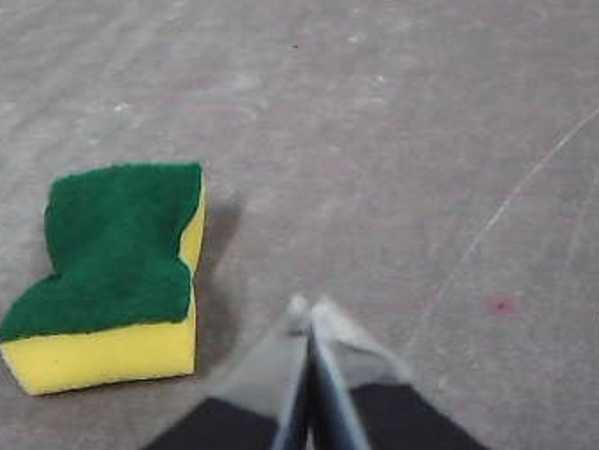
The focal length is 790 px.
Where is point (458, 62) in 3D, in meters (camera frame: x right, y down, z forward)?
(0.095, -0.097, 0.467)

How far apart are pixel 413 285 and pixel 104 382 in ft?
0.40

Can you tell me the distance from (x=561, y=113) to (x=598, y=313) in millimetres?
147

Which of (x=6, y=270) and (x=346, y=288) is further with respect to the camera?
(x=6, y=270)

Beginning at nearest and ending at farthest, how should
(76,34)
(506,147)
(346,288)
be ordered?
(346,288) → (506,147) → (76,34)

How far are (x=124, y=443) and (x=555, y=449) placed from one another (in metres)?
0.14

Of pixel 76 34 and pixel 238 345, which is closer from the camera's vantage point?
pixel 238 345

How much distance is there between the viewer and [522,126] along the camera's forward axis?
15.80 inches

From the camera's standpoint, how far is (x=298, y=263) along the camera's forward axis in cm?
33.7

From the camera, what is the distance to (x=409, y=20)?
527 millimetres

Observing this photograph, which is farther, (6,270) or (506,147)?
(506,147)

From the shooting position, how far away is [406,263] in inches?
12.93

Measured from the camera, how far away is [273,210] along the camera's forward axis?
37.0 centimetres

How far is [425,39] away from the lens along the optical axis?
49.8 cm

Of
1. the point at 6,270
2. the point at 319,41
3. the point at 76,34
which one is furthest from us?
the point at 76,34

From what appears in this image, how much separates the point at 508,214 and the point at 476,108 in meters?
0.10

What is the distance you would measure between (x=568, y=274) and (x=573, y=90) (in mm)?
151

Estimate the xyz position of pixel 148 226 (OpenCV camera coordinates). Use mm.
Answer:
(-60, 1, 317)

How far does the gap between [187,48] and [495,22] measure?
0.674 feet

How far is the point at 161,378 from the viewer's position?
0.969 feet

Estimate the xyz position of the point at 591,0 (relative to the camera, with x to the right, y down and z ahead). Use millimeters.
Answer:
(193, -148, 517)

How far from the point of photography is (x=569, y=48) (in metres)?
0.47

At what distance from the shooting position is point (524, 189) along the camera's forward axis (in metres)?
0.36
